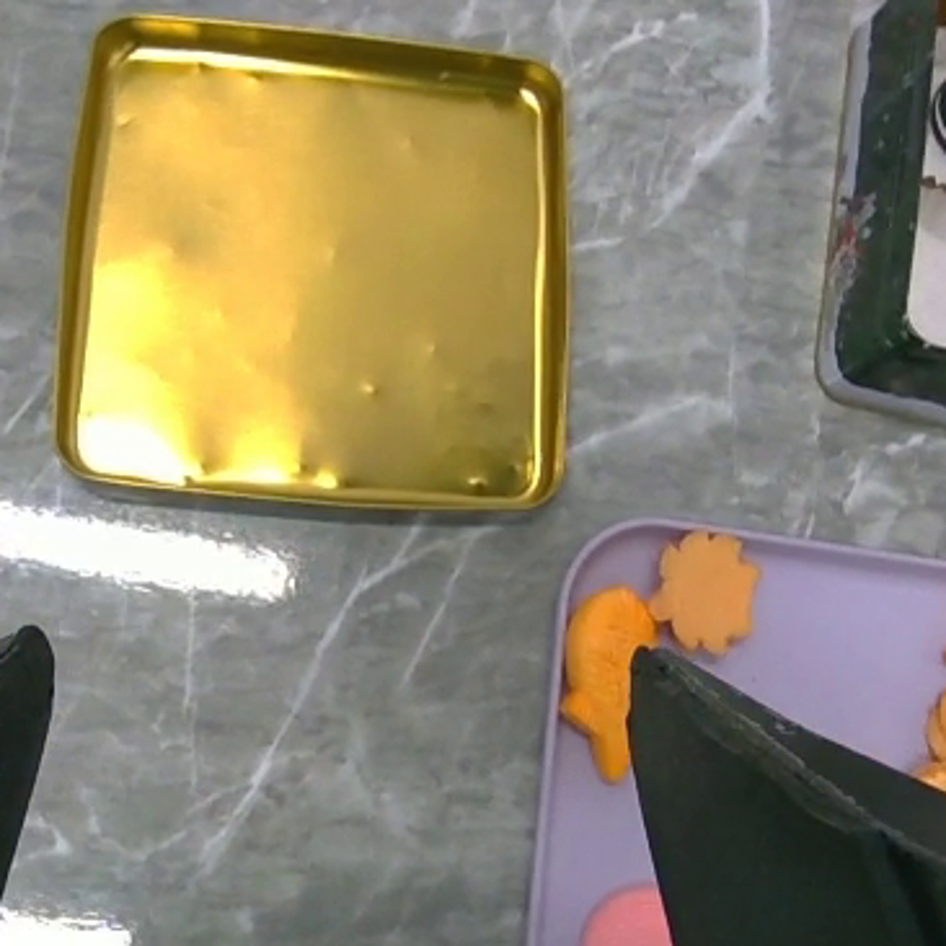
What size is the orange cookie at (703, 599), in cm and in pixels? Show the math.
True size: about 4.0 cm
Endpoints: (697, 647), (713, 535)
Size in pixels = sqrt((713 - 697)^2 + (647 - 535)^2) = 113 px
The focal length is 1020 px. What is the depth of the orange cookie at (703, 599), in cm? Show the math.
Distance = focal length * true size / size in pixels = 1020 * 4.0 / 113 = 36.1 cm
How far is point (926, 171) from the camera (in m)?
0.397
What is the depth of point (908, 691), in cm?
36.4
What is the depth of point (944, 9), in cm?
38.9
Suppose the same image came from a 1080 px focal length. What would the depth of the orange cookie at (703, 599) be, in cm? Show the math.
Distance = focal length * true size / size in pixels = 1080 * 4.0 / 113 = 38.2 cm
